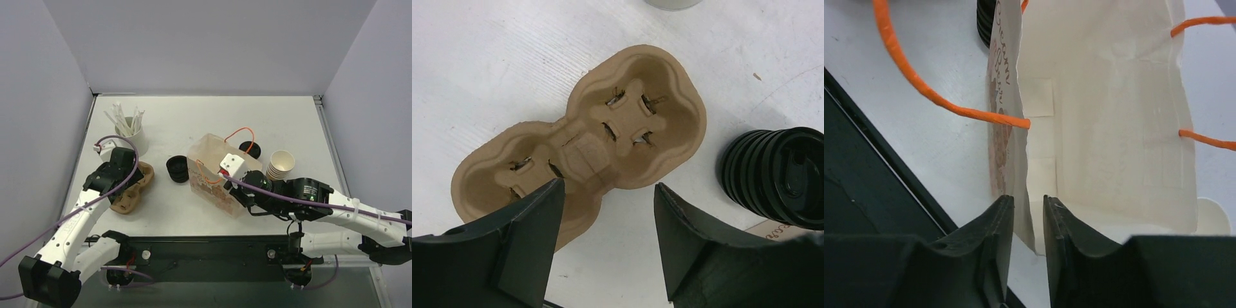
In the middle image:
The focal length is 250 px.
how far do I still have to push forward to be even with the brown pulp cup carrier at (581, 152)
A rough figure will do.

2 in

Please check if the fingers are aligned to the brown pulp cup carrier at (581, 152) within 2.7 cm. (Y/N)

N

